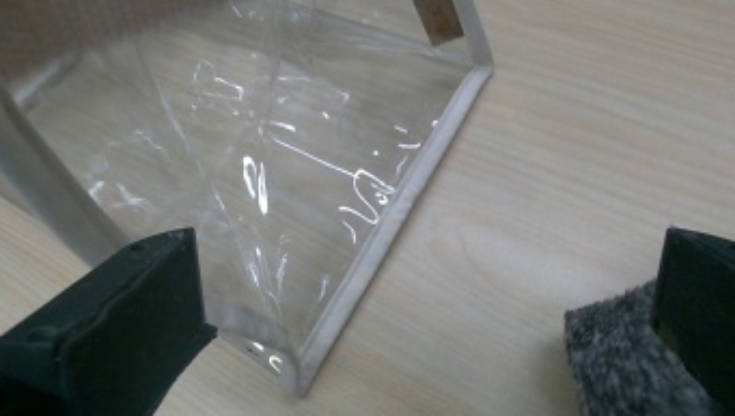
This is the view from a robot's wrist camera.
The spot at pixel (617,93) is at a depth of 25.5 centimeters.
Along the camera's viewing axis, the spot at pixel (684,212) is 21.4 centimeters out.
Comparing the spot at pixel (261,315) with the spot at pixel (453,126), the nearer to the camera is the spot at pixel (261,315).
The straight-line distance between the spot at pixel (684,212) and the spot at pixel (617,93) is 7.8 centimeters.
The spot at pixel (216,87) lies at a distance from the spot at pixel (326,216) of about 11.8 centimeters.
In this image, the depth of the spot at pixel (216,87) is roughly 28.7 centimeters.
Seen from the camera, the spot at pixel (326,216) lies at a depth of 23.3 centimeters.
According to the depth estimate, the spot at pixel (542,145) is 24.2 centimeters from the camera.
